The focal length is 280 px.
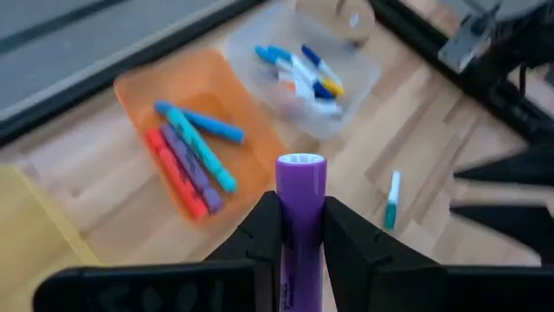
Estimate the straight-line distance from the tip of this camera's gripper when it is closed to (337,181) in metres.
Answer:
0.278

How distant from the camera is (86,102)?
0.348 m

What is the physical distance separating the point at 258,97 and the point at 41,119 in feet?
0.856

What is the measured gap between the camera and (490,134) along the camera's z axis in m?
0.471

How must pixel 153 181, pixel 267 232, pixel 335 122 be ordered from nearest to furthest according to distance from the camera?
1. pixel 267 232
2. pixel 153 181
3. pixel 335 122

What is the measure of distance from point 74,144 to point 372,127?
1.298 ft

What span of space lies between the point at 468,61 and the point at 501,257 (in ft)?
1.094

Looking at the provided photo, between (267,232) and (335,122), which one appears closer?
(267,232)

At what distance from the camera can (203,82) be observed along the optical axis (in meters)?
0.387

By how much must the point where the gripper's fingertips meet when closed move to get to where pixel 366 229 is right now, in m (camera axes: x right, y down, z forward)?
(0.014, 0.000, -0.033)

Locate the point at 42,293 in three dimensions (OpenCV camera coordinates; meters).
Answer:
(-0.030, 0.017, 0.036)

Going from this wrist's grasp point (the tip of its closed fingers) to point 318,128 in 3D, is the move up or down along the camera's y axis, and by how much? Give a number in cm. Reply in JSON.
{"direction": "up", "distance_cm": 6.2}

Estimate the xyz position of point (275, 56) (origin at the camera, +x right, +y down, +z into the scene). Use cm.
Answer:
(-0.6, -15.5, 42.5)

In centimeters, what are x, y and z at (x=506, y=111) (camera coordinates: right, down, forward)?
(39.0, -8.1, 47.5)

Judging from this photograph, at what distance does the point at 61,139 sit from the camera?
1.061ft

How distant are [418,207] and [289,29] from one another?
339 mm

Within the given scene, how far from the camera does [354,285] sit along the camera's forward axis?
0.226 ft

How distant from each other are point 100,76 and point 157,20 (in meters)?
1.278

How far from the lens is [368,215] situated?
36.8 centimetres

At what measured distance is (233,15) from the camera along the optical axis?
446mm

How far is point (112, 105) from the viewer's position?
0.354m

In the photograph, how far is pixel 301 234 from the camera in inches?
3.78

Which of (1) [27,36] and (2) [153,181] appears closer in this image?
(2) [153,181]

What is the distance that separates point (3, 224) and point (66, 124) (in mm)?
122

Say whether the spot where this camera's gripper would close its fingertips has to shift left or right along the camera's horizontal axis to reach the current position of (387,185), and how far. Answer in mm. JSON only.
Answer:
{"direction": "right", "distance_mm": 141}

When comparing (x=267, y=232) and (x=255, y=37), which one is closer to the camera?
(x=267, y=232)

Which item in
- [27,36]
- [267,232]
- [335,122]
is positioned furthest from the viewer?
[27,36]
